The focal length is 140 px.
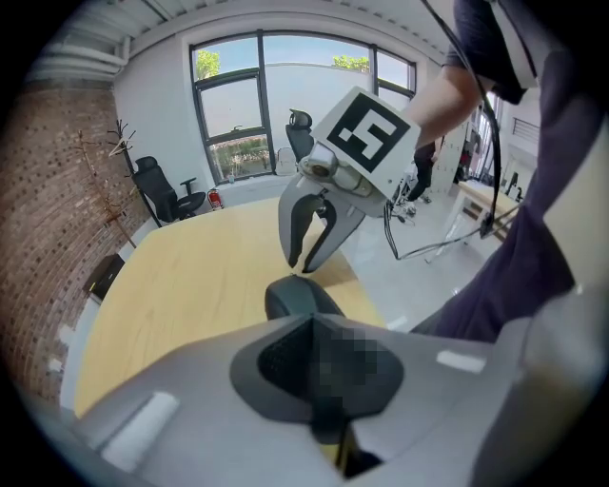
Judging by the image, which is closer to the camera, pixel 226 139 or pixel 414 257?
pixel 414 257

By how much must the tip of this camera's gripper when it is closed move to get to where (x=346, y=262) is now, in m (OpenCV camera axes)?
(0.053, -0.021, 0.112)

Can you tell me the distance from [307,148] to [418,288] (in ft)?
4.862

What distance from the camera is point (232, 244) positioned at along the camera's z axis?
0.275 metres

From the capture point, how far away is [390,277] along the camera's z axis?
1.037 m

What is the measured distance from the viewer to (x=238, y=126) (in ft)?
4.800

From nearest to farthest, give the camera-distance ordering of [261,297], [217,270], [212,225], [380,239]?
[261,297]
[217,270]
[212,225]
[380,239]

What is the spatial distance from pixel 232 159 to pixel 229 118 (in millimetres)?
561

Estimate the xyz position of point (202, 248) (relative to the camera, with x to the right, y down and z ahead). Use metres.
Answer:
(-0.232, 0.014, 0.273)

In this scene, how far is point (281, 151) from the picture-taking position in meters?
1.732

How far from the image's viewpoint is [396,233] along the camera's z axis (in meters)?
1.412

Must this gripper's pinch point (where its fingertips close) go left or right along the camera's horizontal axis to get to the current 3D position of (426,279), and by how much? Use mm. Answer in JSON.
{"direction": "right", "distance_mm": 979}

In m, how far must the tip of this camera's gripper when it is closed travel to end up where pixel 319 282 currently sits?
0.089

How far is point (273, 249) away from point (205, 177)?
1949mm

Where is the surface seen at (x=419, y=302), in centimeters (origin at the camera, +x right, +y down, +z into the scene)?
(80.9, 44.3, 85.1)

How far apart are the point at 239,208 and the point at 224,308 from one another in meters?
0.317

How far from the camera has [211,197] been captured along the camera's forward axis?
1.565 m

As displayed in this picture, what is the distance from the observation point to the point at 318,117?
1602 mm

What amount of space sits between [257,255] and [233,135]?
6.987 ft

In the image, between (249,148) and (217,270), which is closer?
(217,270)

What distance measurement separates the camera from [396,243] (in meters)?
1.298

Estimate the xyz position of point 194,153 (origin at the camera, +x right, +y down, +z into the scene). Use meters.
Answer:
(-1.378, -1.081, 1.302)

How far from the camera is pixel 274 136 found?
1653mm

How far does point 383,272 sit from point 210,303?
1182mm

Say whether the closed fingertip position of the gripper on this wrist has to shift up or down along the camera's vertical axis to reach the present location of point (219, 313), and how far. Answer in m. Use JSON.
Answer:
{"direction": "down", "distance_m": 0.043}

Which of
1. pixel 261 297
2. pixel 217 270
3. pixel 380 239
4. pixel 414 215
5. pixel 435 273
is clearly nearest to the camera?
pixel 261 297

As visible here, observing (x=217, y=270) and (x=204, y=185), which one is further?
(x=204, y=185)
